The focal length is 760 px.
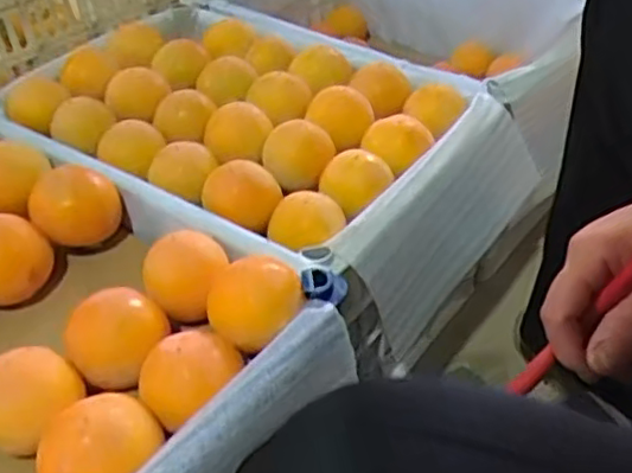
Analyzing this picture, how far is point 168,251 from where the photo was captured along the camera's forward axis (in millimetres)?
543

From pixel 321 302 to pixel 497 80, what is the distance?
33.7cm

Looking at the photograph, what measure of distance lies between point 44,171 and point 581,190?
0.432 m

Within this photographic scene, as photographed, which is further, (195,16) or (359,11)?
(359,11)

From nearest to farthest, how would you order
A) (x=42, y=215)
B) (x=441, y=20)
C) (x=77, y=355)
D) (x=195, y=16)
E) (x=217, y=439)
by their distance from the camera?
(x=217, y=439) → (x=77, y=355) → (x=42, y=215) → (x=195, y=16) → (x=441, y=20)

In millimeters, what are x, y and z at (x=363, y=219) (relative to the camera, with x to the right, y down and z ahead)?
(36, -13, 575)

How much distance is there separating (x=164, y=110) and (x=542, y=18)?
21.00 inches

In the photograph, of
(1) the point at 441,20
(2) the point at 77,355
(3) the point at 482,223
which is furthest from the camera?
(1) the point at 441,20

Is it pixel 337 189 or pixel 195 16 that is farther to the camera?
pixel 195 16

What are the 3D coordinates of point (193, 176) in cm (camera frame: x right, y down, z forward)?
(-10.1, -5.0, 63.4)

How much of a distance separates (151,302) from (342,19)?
2.127ft

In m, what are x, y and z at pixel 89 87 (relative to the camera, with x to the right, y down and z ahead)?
(-0.224, -0.148, 0.762)

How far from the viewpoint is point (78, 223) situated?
59.3 cm

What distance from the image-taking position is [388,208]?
0.586m

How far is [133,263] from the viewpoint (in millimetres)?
627

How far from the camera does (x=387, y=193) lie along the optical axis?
1.934 ft

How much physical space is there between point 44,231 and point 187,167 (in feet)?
0.406

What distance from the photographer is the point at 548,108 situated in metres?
0.761

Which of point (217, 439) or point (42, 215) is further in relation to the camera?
point (42, 215)

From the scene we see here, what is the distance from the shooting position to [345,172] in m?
0.616

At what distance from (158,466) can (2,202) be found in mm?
301

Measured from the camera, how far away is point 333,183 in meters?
0.617

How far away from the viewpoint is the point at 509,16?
967 mm
